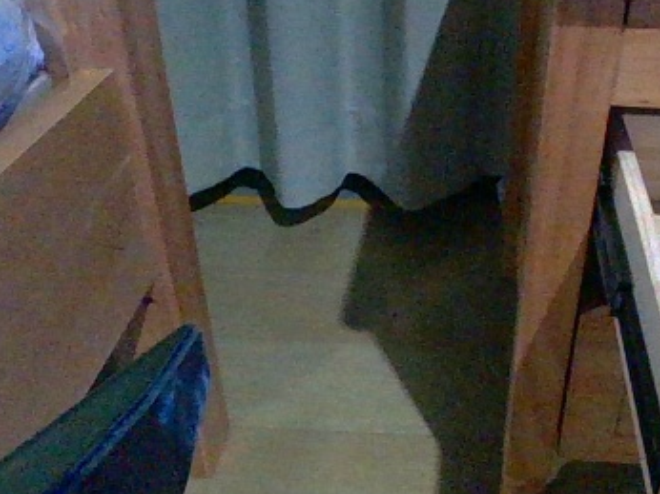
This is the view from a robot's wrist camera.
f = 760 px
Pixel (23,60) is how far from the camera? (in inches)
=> 17.4 inches
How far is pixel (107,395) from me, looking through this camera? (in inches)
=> 3.5 inches
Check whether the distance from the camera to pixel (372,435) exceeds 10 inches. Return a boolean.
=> True
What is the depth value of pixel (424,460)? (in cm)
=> 70.1 centimeters
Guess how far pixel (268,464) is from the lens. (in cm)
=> 71.4 centimeters
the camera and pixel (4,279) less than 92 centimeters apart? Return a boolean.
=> True
